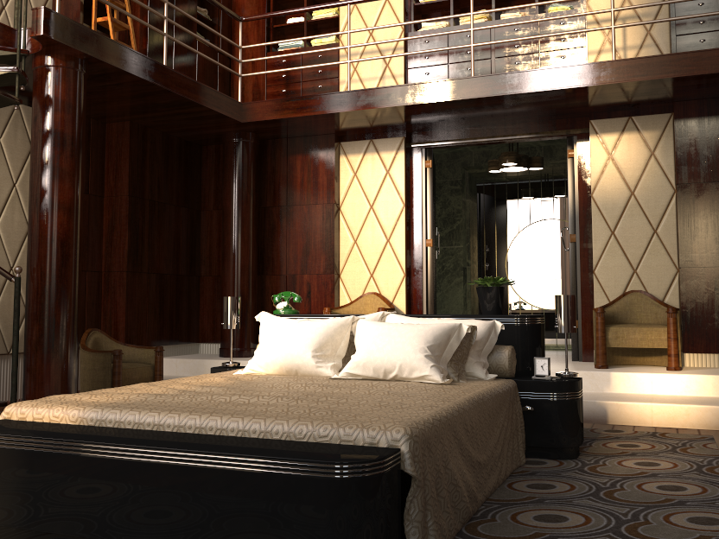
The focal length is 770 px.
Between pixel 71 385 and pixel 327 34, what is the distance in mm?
3283

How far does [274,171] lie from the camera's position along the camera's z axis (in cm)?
680

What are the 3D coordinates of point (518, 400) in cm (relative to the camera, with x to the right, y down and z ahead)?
(72, 59, 351)

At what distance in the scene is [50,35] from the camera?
422 cm

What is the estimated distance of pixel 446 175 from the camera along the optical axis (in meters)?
7.98

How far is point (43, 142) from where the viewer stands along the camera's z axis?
446cm

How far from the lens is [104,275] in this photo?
6124 mm

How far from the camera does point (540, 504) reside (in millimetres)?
2743

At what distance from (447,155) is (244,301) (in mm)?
2823

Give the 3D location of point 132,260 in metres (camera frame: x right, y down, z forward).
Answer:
(-1.82, -0.07, 6.12)

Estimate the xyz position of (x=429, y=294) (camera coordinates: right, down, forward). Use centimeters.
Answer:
(59, 21, 651)

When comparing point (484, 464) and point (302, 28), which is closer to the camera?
point (484, 464)

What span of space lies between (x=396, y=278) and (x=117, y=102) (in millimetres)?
2610

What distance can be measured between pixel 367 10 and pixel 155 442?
210 inches

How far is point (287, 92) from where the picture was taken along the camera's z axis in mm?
6967

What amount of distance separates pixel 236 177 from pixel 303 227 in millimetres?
723

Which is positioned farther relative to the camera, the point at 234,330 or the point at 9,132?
the point at 234,330

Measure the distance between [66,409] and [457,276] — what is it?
18.9ft

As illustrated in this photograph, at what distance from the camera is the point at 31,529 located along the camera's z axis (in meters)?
2.20

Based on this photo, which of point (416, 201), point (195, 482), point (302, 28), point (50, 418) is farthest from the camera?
point (302, 28)

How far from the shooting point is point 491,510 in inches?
105

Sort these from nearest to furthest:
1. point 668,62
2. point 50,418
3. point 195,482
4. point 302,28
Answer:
point 195,482
point 50,418
point 668,62
point 302,28

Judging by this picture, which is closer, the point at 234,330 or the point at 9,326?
the point at 9,326
